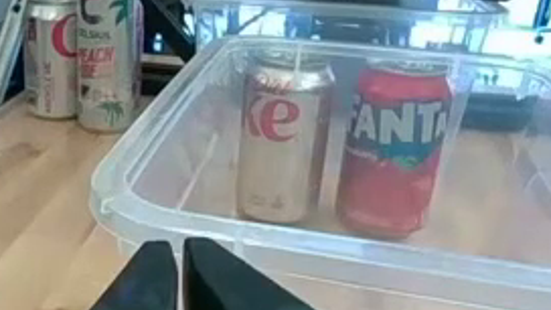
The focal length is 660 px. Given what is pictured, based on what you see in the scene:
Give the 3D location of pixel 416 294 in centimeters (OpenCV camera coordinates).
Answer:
(3.5, 3.7, 18.5)

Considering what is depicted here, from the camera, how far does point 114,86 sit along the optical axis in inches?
24.61

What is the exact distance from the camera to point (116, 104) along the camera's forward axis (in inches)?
24.94

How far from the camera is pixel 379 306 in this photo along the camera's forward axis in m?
0.201

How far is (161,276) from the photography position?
9.0 cm

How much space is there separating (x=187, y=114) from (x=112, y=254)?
17.7 centimetres

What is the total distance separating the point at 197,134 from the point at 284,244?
0.458 feet

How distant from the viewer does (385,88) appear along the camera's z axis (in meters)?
0.424

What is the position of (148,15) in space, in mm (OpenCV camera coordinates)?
(-142, -156, 728)

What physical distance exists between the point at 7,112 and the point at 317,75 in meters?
0.396

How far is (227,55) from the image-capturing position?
0.396 m

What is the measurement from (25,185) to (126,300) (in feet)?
1.548

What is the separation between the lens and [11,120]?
654 mm

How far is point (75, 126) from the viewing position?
0.653 meters

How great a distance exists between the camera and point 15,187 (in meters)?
0.508

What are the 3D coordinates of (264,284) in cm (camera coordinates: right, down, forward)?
(-0.2, 1.7, 9.0)
